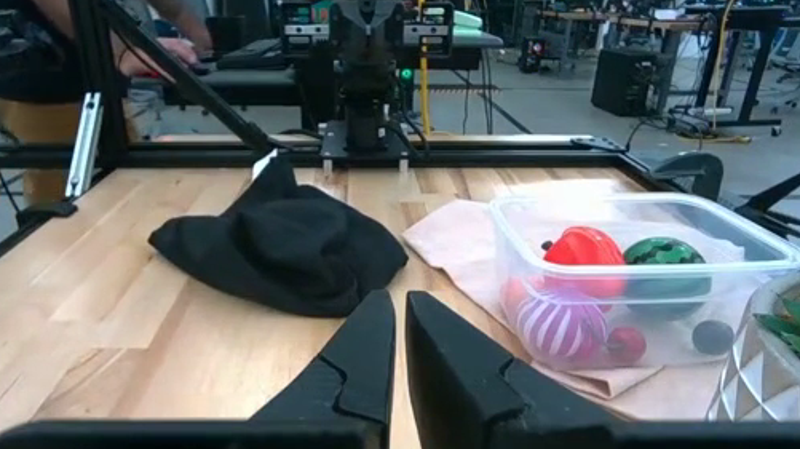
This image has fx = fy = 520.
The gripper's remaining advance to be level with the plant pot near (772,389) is 43 mm.
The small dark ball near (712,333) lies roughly 296 mm from the fingertips.
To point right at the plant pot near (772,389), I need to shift 124 mm right and 53 mm down.
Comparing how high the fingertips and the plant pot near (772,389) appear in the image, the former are higher.
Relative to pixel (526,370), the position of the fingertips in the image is higher.
